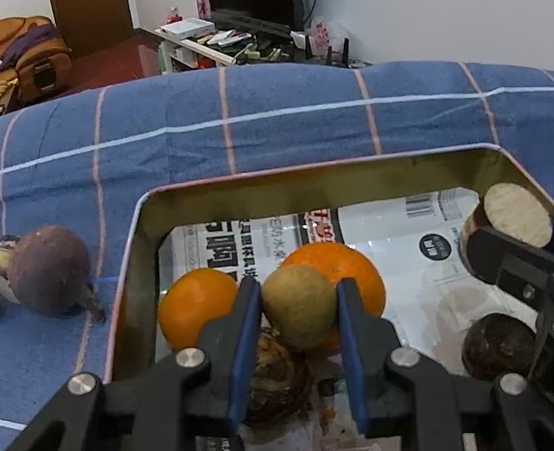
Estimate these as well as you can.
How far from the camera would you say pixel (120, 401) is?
Looks like 7.1 cm.
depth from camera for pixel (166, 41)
That's 198.4 cm.
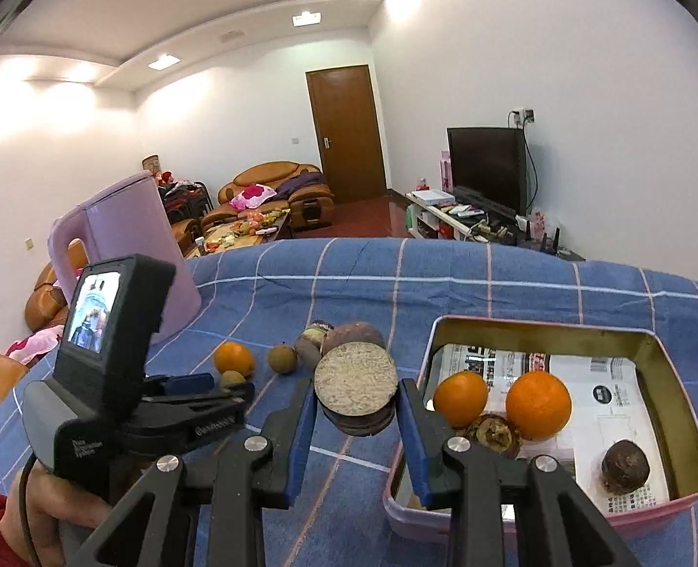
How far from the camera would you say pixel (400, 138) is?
Looks like 332.9 cm.
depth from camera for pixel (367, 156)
That's 409.8 cm.
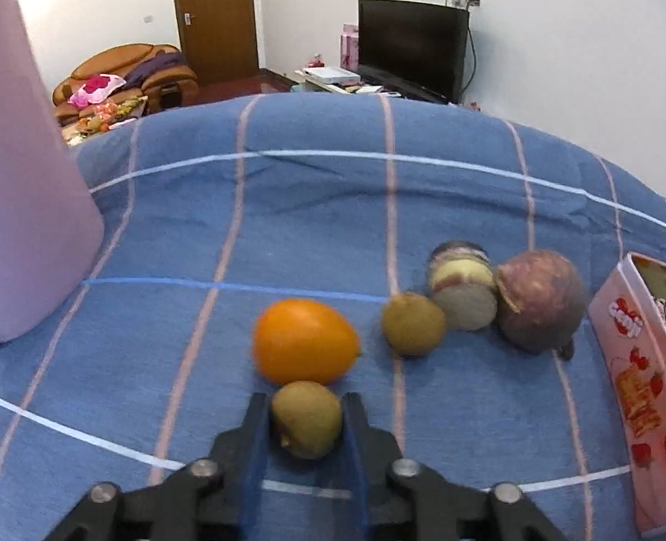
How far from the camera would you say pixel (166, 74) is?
Looks like 235.7 cm.
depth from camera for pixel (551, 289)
That's 12.2 cm.
